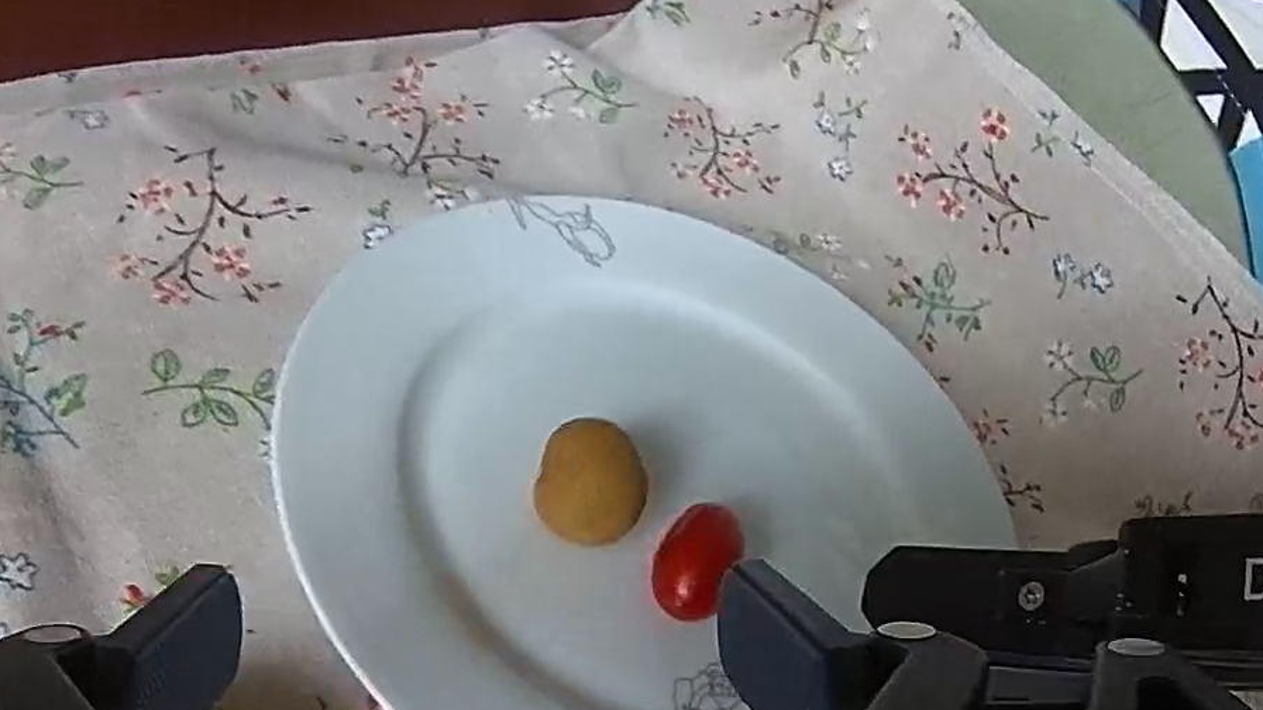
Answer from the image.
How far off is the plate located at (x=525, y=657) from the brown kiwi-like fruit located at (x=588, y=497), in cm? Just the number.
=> 4.0
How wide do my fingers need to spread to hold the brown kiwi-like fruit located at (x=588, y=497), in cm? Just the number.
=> 2.6
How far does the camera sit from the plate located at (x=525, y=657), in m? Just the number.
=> 0.222
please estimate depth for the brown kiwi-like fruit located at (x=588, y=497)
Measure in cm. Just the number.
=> 23.8
